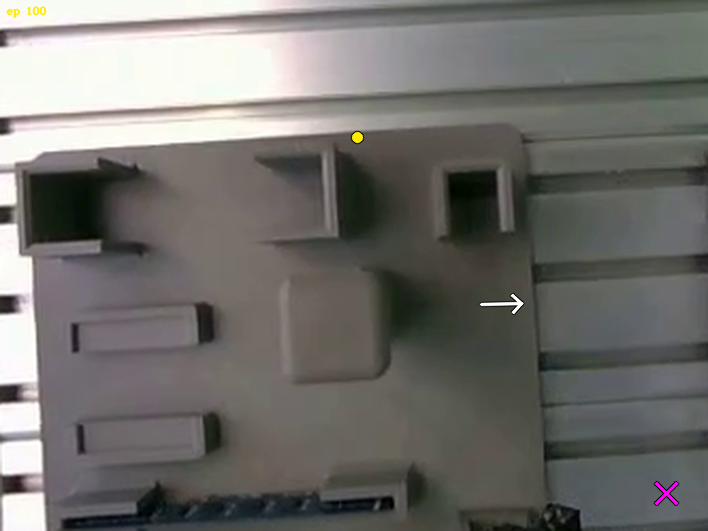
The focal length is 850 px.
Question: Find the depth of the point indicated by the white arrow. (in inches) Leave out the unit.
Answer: 14.4

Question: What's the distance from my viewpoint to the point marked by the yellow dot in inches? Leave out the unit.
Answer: 14.6

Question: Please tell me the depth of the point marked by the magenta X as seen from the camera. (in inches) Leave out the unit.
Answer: 14.3

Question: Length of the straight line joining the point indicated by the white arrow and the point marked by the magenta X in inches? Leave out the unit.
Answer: 4.2

